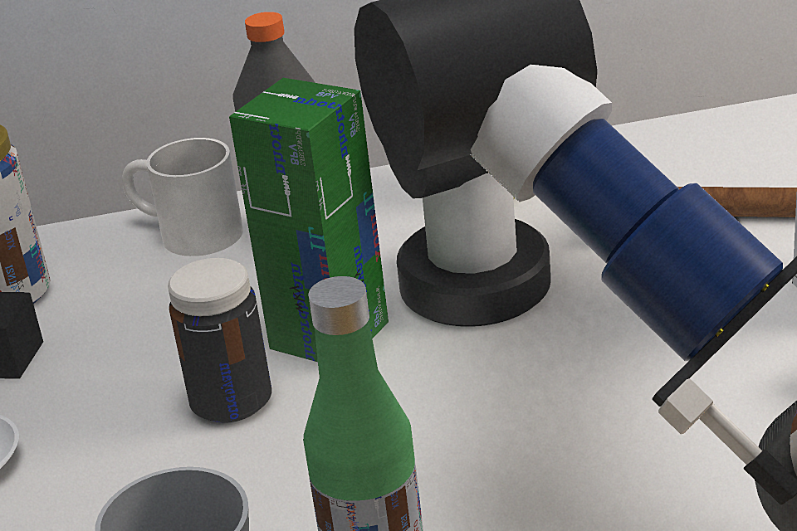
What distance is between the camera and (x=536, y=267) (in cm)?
113.6

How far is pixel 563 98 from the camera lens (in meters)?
0.751

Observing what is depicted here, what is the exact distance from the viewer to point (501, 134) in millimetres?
756

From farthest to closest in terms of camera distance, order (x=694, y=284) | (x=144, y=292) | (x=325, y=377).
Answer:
(x=144, y=292)
(x=325, y=377)
(x=694, y=284)

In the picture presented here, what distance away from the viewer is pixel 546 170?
75.7 centimetres

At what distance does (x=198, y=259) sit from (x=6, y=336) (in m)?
0.204

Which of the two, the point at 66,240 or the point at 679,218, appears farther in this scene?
the point at 66,240

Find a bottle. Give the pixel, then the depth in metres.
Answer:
[356, 423], 0.782 metres

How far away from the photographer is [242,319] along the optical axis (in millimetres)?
1020

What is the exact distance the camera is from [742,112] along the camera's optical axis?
4.589ft

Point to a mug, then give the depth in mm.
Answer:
[192, 199], 1239 mm

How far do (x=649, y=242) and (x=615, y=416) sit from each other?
0.317m

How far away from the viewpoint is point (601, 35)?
1593 mm

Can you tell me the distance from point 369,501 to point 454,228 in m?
0.359

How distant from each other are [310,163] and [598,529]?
31.4cm

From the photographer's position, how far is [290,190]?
103.7 centimetres

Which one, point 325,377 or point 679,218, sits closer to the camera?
point 679,218

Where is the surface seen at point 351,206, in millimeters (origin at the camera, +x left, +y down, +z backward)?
(34, -43, -1068)

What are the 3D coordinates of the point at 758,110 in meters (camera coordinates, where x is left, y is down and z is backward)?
(-0.342, -0.147, -1.399)
